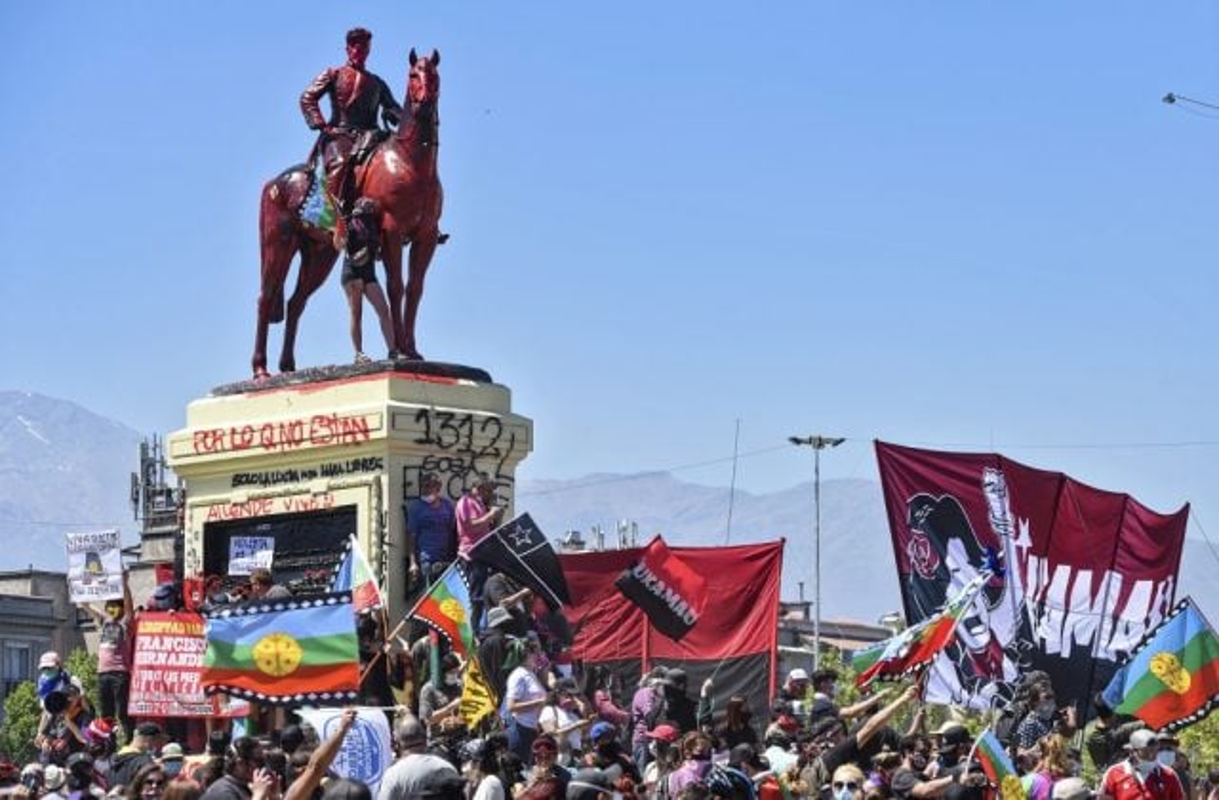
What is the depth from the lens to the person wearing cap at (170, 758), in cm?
2118.8
